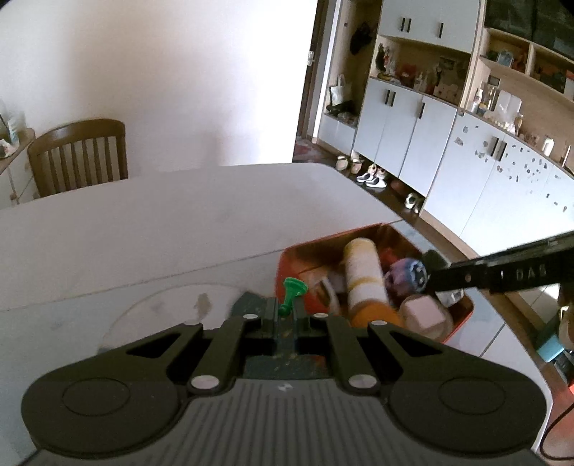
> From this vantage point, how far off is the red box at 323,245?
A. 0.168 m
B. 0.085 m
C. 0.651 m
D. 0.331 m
D
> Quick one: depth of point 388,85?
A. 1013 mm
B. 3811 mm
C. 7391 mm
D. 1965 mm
D
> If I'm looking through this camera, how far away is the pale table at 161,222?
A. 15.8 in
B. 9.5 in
A
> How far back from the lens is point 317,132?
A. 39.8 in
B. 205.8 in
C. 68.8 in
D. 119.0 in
D
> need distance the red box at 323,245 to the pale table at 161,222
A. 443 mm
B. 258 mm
B
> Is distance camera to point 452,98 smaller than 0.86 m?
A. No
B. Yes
A
